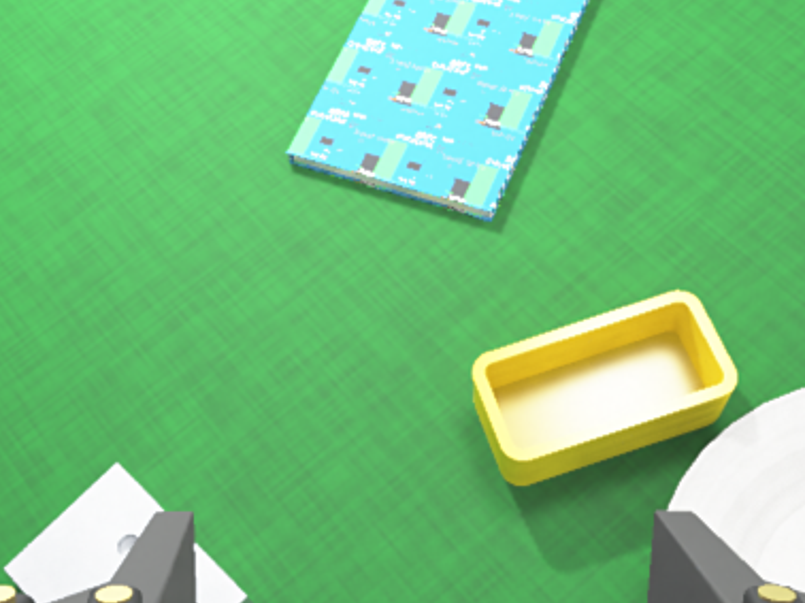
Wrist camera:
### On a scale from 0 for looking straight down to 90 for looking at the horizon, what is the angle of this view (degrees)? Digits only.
29

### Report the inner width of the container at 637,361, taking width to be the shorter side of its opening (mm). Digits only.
47

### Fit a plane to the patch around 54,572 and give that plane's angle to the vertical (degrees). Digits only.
90

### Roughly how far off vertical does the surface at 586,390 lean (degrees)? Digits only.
90

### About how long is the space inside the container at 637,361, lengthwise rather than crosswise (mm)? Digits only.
103

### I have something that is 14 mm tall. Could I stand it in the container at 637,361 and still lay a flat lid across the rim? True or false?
True

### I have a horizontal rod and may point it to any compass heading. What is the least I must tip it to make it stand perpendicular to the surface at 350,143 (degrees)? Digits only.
90

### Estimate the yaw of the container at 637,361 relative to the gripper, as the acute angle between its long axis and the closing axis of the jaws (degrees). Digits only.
17

